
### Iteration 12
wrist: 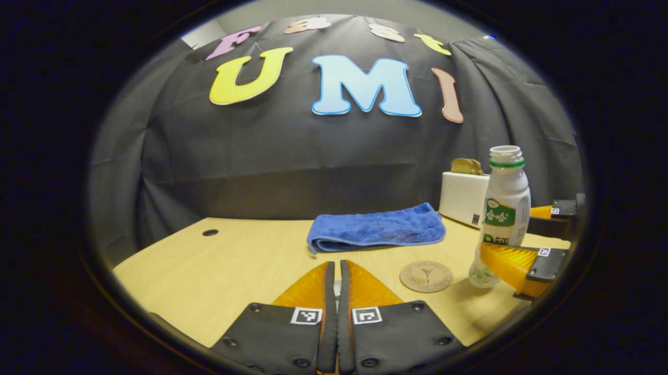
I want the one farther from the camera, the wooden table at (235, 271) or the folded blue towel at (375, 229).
The folded blue towel, it's more distant.
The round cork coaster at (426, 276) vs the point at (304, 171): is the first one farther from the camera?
Nope
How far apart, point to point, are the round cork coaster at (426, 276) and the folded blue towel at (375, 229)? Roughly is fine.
About 19 cm, straight-line.

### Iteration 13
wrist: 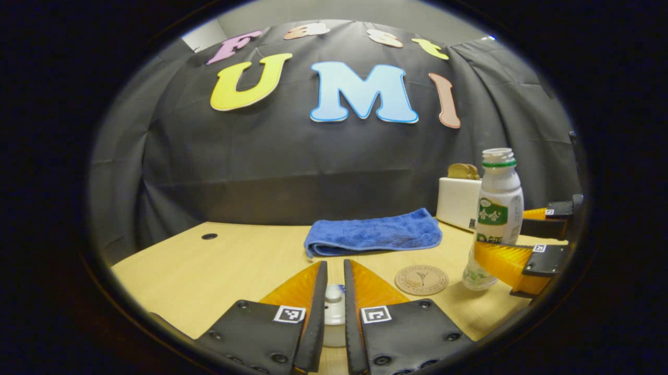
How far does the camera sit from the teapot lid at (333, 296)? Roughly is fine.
It's roughly 8 cm from the lens.
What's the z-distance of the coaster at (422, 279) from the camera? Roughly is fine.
Close to 20 cm.
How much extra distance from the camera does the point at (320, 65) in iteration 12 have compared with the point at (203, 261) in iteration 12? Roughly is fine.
About 21 cm.
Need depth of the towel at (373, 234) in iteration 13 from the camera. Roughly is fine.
Around 38 cm.
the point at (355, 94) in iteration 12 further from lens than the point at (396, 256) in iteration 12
Yep
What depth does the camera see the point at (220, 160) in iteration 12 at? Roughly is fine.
About 49 cm from the camera.
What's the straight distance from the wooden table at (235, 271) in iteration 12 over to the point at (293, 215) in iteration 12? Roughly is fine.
approx 33 cm
